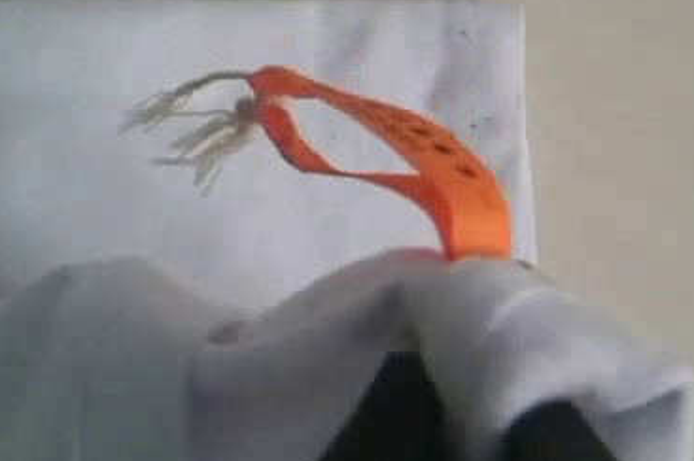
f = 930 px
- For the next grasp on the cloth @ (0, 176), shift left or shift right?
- left
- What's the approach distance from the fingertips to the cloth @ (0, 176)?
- around 110 mm
